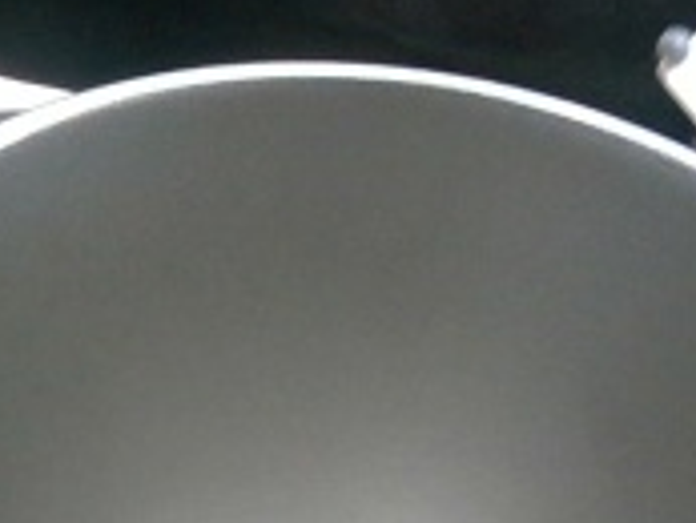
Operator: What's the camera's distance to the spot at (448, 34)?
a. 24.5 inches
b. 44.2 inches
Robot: b
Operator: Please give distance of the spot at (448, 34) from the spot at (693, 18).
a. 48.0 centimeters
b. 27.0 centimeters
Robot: b
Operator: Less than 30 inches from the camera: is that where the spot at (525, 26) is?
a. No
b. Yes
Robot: a
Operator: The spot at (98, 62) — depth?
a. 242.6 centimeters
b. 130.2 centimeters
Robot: b
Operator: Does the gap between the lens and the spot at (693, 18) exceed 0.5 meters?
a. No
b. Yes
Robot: b
